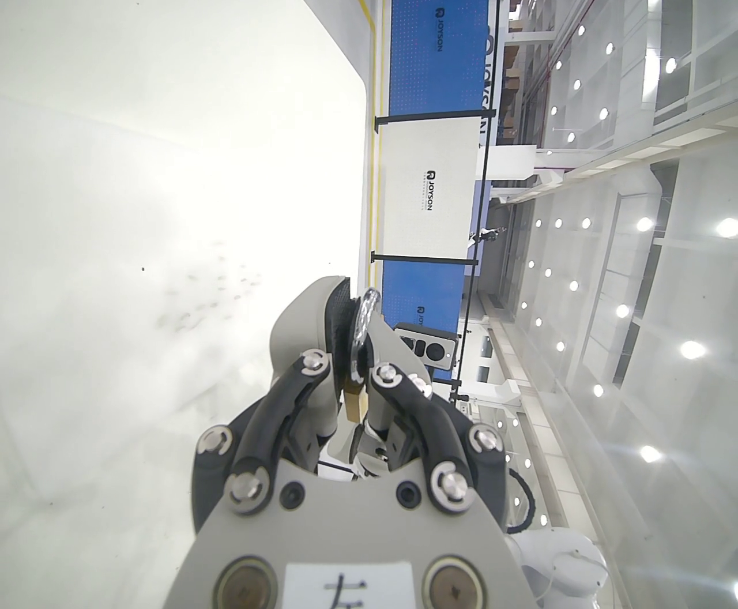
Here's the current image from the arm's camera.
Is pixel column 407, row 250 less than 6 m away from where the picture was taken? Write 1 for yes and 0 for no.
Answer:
1
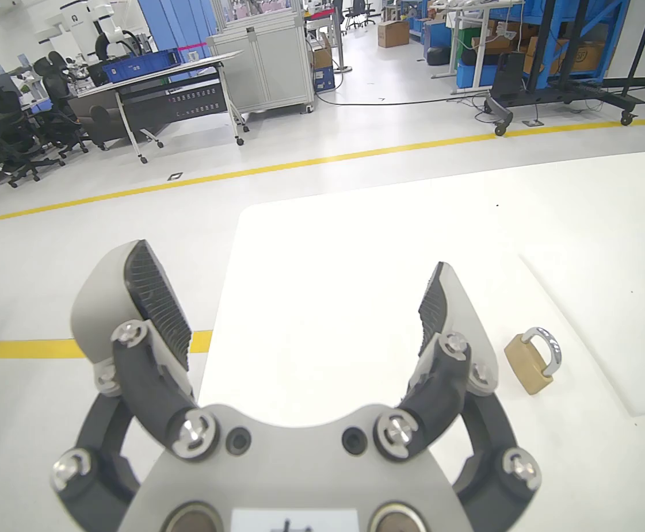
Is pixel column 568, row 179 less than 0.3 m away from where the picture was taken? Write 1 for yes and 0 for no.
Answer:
0
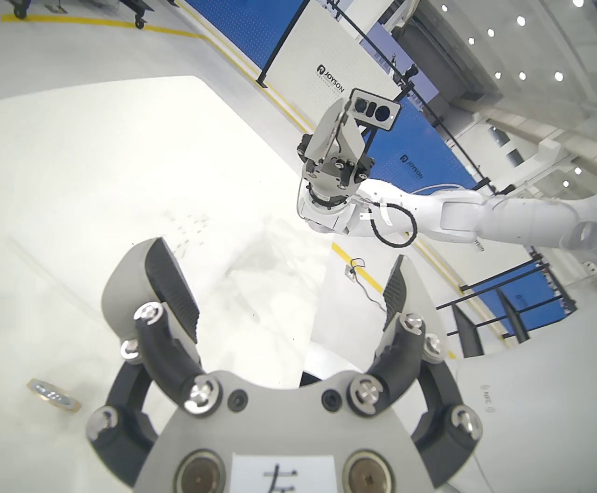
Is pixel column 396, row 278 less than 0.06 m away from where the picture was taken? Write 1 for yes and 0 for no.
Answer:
0
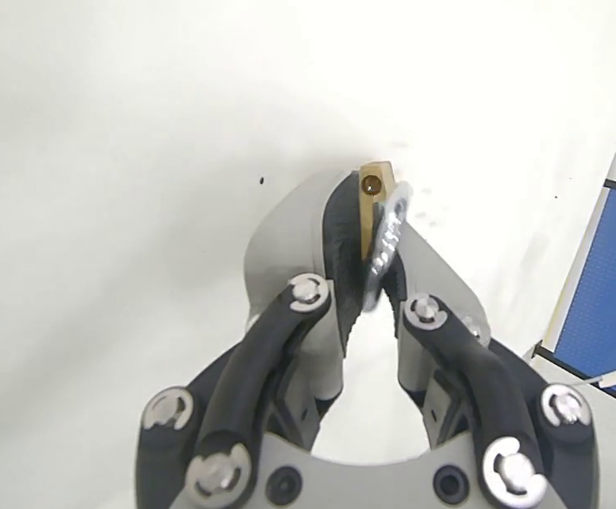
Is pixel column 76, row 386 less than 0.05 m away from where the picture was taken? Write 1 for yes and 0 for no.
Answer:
0
